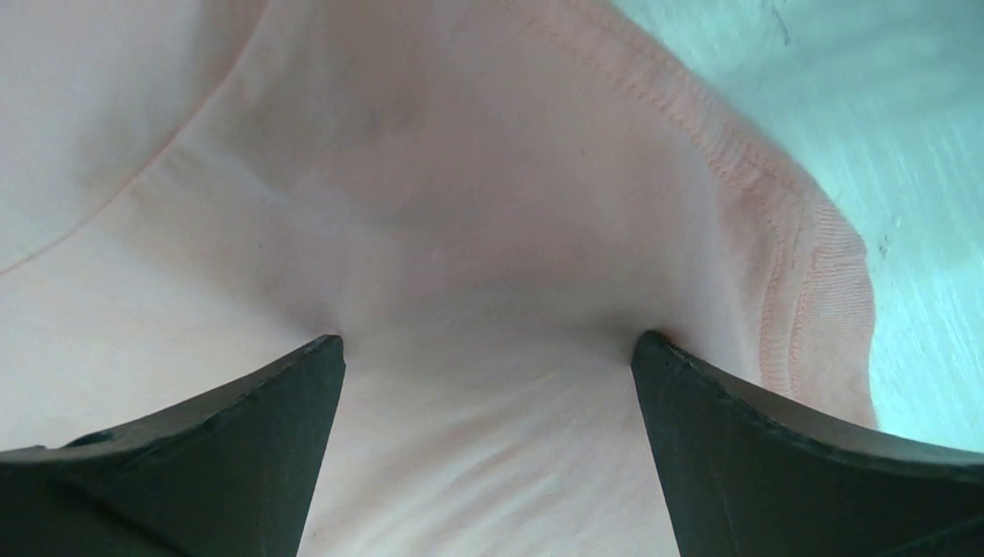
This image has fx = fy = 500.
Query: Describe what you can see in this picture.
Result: Your two dark gripper fingers are over a pale pink piece of fabric with stitched seams, lying on a light turquoise surface.
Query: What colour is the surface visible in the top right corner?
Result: It is a light turquoise colour.
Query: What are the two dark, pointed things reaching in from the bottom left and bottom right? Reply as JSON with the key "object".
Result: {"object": "gripper fingers"}
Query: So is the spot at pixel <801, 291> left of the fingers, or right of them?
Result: I'm going with right.
